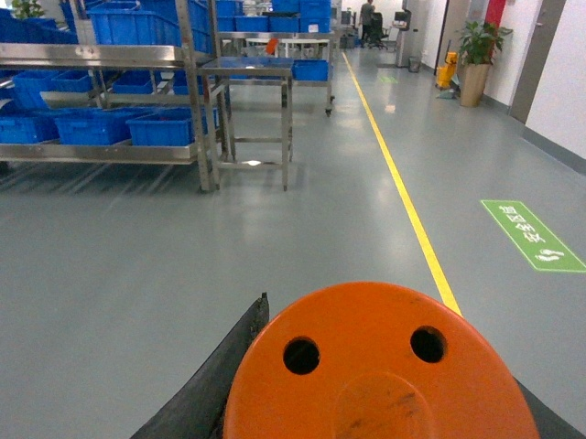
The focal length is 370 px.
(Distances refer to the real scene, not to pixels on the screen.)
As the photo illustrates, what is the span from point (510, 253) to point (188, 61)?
2.050 meters

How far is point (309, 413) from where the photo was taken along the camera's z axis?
0.071 metres

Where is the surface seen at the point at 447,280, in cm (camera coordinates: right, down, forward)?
(69.8, 24.7, 173.2)

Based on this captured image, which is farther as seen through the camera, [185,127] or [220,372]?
[185,127]

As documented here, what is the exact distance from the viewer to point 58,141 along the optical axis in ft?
7.770

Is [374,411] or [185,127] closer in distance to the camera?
[374,411]

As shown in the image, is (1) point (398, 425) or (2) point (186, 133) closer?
(1) point (398, 425)

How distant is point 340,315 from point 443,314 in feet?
0.065

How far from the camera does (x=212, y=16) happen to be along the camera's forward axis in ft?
8.251

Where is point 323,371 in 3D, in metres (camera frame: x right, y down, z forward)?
(0.005, 0.028, 0.072)

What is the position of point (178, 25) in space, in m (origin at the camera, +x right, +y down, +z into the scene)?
(-0.724, -1.219, 2.191)

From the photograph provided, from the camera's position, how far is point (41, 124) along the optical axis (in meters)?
2.323

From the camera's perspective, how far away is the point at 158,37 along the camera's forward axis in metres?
1.958

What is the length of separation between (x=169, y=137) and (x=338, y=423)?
2.362 m

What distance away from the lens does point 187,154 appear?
2.238m

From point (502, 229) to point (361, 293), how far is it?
239.5 centimetres

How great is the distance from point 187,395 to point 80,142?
8.658 ft

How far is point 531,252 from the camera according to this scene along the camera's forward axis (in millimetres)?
1934

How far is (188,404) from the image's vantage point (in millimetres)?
71

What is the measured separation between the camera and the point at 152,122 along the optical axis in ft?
7.153
